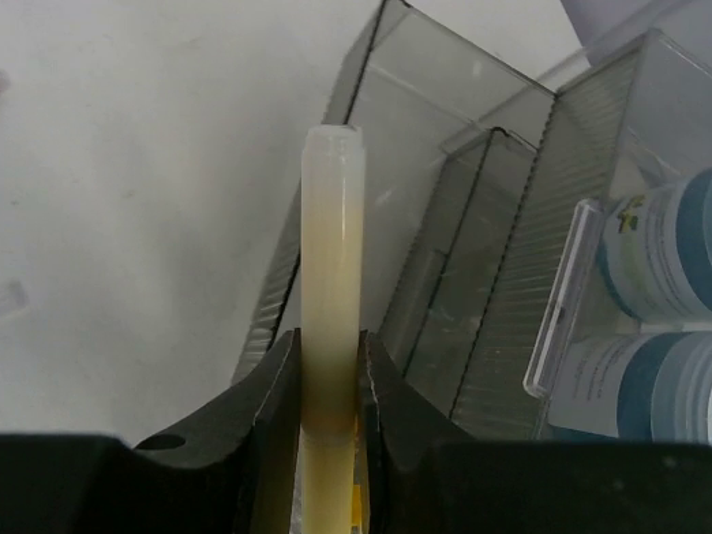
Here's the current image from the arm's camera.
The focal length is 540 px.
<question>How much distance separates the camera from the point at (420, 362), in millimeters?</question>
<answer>265 mm</answer>
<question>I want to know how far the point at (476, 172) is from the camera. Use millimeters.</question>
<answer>330 mm</answer>
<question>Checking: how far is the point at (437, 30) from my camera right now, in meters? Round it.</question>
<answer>0.37 m</answer>
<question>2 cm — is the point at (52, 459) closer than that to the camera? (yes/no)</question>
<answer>No</answer>
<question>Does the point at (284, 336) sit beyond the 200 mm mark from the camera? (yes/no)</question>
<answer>No</answer>
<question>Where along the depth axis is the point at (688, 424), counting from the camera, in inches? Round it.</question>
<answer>7 in</answer>
